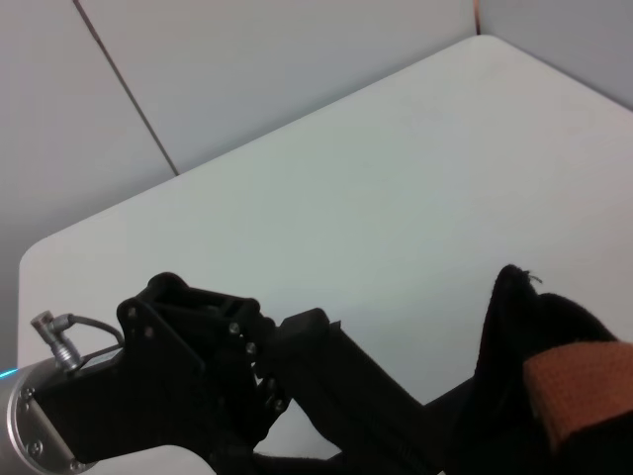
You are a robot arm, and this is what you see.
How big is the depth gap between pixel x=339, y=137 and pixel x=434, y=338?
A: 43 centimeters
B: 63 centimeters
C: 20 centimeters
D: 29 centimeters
C
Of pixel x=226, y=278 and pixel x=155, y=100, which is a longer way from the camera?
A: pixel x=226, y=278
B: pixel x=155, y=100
B
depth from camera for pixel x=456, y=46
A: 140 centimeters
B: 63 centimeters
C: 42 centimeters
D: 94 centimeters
B
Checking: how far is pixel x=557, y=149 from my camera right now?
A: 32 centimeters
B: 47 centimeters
B
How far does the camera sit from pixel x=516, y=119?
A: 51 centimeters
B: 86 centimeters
A
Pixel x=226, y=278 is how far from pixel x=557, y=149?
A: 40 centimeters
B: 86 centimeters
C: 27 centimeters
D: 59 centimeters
C
